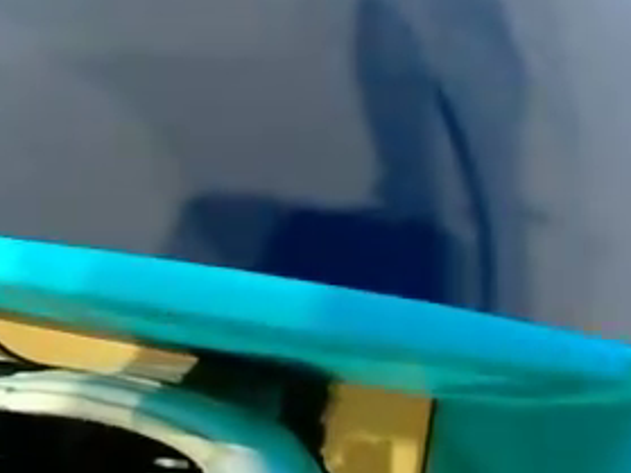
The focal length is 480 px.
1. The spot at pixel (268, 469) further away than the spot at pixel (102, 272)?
yes
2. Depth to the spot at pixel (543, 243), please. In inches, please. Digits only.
10
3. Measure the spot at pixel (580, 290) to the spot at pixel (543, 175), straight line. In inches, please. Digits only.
3
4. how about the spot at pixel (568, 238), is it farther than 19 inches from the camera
no
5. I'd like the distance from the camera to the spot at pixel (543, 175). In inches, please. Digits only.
10
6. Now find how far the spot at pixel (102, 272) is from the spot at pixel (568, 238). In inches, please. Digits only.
10
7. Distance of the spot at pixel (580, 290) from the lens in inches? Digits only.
9
